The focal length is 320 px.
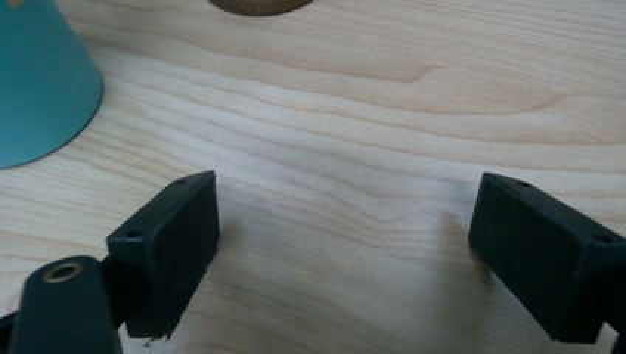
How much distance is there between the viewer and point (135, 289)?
60 mm

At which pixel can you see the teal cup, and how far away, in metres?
[40, 81], 0.103 metres

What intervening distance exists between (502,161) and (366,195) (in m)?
0.051

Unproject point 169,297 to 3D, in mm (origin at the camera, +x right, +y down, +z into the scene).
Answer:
(-29, 24, 64)

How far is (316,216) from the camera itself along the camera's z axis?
10.5 cm

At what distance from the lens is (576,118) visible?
0.401 ft

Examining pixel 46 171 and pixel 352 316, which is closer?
pixel 352 316

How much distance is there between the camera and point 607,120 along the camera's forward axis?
12.2 centimetres

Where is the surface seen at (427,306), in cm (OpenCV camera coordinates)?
(3.3, 3.7, 9.2)

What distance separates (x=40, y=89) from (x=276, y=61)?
0.273 ft

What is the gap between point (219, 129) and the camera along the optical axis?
0.121 m

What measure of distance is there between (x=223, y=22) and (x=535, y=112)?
0.138 metres

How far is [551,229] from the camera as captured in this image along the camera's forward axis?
2.51 inches

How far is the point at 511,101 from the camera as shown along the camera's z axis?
0.126 metres

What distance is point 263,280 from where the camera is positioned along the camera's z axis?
0.096 m

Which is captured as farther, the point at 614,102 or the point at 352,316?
the point at 614,102

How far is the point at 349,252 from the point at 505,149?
0.229 ft

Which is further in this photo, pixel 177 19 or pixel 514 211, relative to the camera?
pixel 177 19
